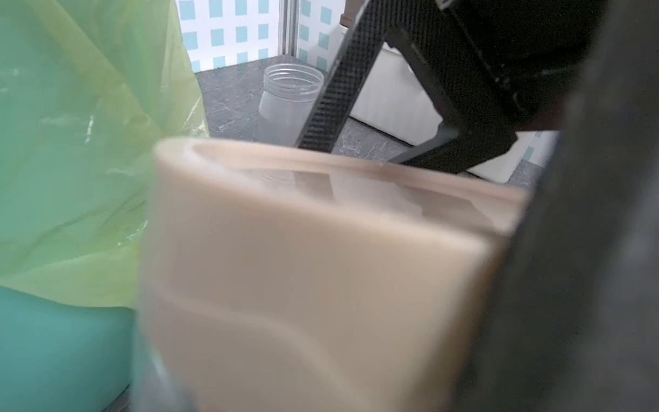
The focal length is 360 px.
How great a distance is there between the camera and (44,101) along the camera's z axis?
0.118m

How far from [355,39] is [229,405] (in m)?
0.086

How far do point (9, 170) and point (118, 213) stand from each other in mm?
43

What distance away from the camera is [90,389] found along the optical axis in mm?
211

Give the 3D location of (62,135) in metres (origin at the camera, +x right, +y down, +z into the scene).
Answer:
(-0.089, -0.022, 0.126)

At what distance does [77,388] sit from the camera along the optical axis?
0.204 m

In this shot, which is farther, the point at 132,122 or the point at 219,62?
the point at 219,62

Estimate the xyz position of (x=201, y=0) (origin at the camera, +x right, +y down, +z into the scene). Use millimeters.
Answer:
(-230, -349, 666)

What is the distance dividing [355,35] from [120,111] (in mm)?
99

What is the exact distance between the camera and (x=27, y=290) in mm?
145

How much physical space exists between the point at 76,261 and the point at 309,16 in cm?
78.8

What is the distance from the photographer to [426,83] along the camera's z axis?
0.361 ft

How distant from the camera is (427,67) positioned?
10.6 cm

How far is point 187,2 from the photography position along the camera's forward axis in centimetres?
64.8

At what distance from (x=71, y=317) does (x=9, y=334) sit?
0.021 meters

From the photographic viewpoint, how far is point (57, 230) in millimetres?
137

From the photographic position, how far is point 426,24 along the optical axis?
101mm

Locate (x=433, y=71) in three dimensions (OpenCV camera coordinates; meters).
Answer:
(0.032, -0.038, 0.106)
